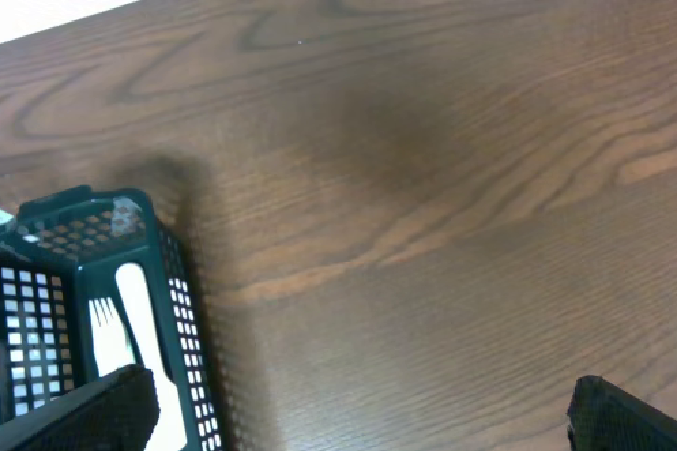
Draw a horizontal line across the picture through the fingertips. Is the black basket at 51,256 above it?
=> Yes.
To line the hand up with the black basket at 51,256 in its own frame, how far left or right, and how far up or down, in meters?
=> Left by 0.251 meters; down by 0.086 meters.
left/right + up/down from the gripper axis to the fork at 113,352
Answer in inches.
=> Left by 8.0 inches; down by 6.3 inches.
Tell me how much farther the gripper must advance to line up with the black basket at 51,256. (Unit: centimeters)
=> Approx. 24.4 centimeters.
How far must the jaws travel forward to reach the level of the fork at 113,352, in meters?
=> Approx. 0.219 meters.
